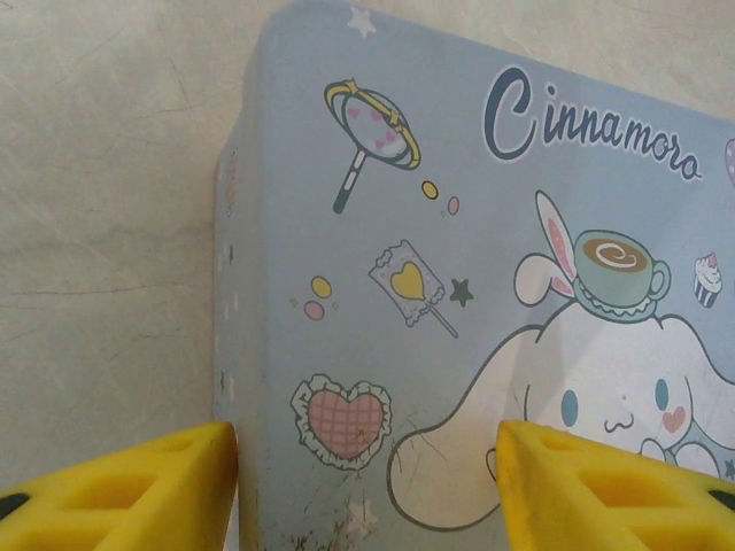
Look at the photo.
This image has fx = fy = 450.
[request] Looking at this photo, what's the depth of the point at (159,232) (inches)?
[reply] 5.4
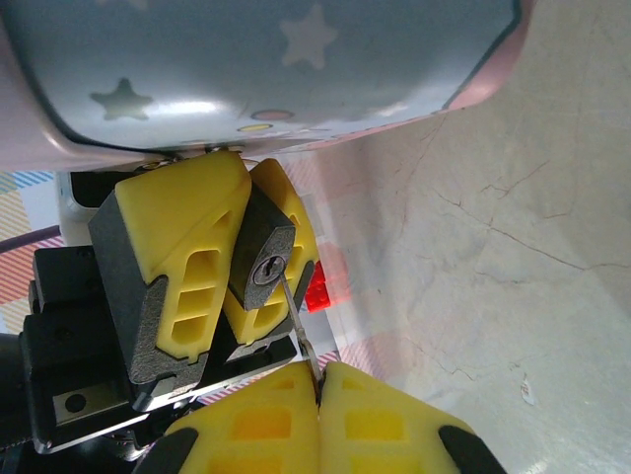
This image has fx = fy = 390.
[request] Looking at this photo, what's the depth of the point at (618,168) (inches)?
[reply] 2.6
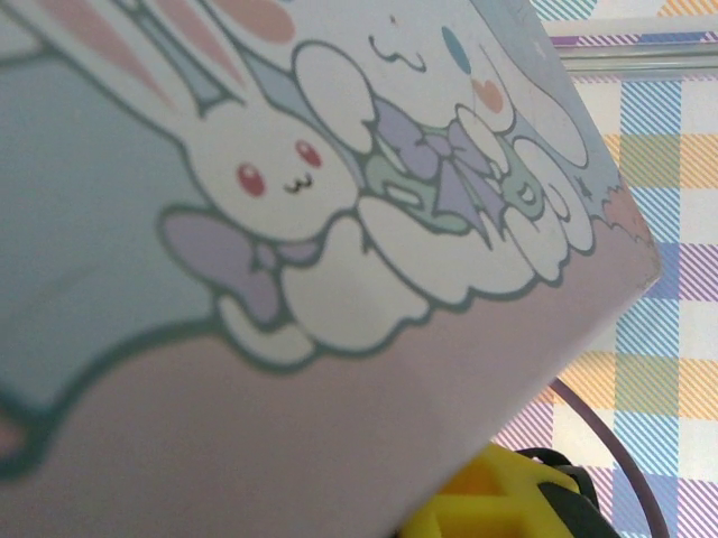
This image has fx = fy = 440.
[request] Looking at this photo, what's the depth of the point at (688,308) (inches)?
[reply] 26.4
